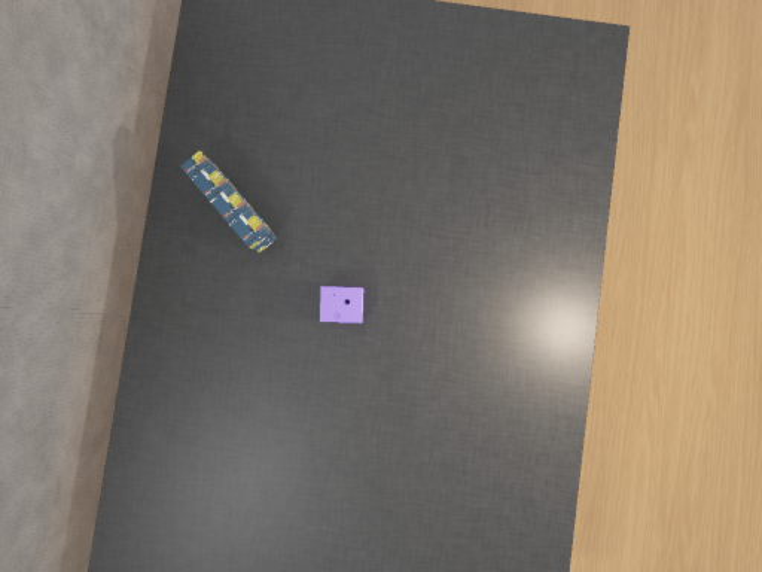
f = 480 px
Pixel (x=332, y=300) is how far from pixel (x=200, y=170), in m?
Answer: 0.358 m
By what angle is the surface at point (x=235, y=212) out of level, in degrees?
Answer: 1°
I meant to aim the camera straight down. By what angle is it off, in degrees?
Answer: 3°
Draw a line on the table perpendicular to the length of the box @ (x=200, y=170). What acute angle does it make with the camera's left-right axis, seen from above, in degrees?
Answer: 40°
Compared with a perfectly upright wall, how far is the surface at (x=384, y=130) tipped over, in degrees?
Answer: 90°
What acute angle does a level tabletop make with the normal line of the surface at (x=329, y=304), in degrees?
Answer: 89°
